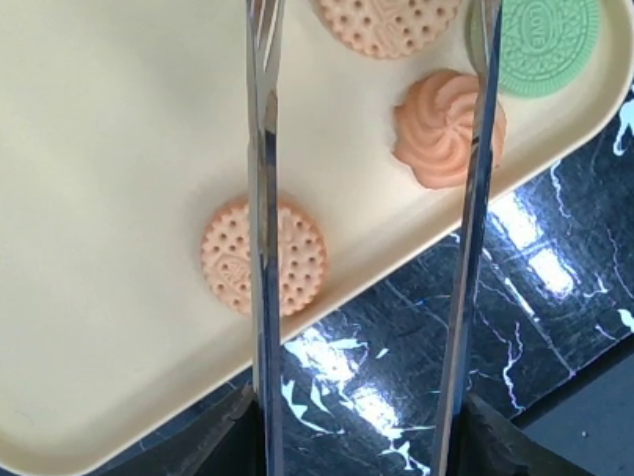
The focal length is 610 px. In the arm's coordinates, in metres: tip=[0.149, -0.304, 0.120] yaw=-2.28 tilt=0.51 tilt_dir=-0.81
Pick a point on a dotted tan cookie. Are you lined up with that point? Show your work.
Dotted tan cookie: pixel (303, 256)
Where the gripper would land: (348, 293)
Offset right in the picture ~ -0.017 m
Offset up in the picture ~ 0.015 m
Picture right, in the arm's axes = (cos(yaw), sin(yaw)) = (cos(-2.28), sin(-2.28)) = (-0.651, -0.759)
Picture up, in the arm's axes = (-sin(yaw), cos(yaw)) = (0.759, -0.651)
Move = offset right * picture right + offset up * picture up = -0.017 * (-0.651, -0.759) + 0.015 * (0.759, -0.651) = (0.022, 0.003) m
Goal = tip + move = (0.149, -0.304) + (0.022, 0.003) = (0.171, -0.301) m
Distance to move = sqrt(0.022**2 + 0.003**2) = 0.022 m
Lined up (within 0.02 m)? 0.022 >= 0.02, so no
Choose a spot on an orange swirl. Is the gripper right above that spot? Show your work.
Orange swirl: pixel (444, 126)
Where the gripper would land: (348, 293)
Offset right in the picture ~ 0.033 m
Offset up in the picture ~ 0.063 m
Picture right, in the arm's axes = (cos(yaw), sin(yaw)) = (cos(-2.28), sin(-2.28)) = (-0.651, -0.759)
Picture up, in the arm's axes = (-sin(yaw), cos(yaw)) = (0.759, -0.651)
Move = offset right * picture right + offset up * picture up = 0.033 * (-0.651, -0.759) + 0.063 * (0.759, -0.651) = (0.026, -0.066) m
Goal = tip + move = (0.149, -0.304) + (0.026, -0.066) = (0.175, -0.370) m
Distance to move = sqrt(0.026**2 + (-0.066)**2) = 0.071 m
Lined up (within 0.02 m)? 0.071 >= 0.02, so no
